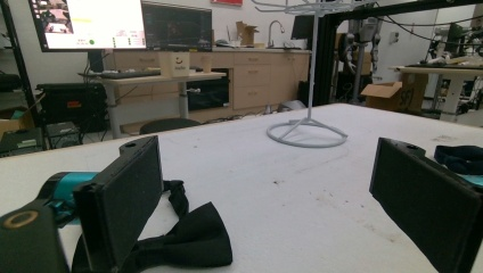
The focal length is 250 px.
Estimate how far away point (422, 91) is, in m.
2.24
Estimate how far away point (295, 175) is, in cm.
29.2
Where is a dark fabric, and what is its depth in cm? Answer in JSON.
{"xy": [461, 157], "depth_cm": 30.5}
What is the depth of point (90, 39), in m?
1.44
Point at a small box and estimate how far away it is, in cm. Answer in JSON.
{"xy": [173, 59], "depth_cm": 145.3}
